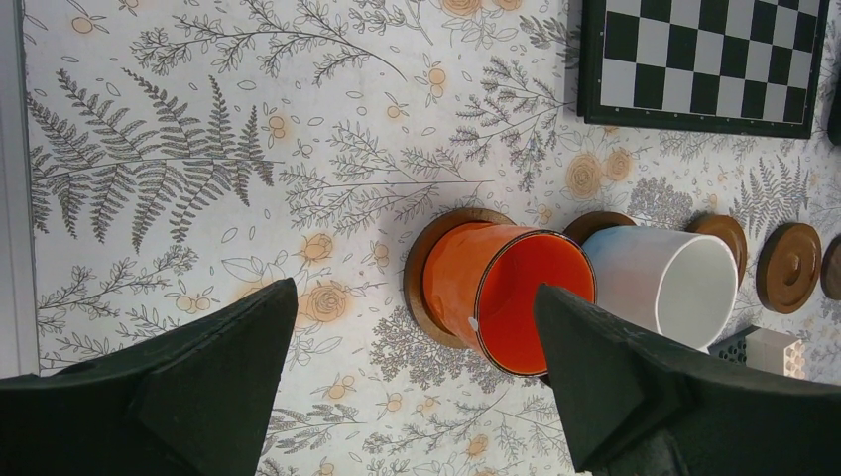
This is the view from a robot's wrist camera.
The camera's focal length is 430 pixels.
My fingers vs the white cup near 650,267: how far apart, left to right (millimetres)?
right 159
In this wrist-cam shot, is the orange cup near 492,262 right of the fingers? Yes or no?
yes
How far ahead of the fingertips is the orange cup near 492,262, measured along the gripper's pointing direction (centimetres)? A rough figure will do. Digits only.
6
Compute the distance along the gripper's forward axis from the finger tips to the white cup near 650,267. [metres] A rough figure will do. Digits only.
0.09
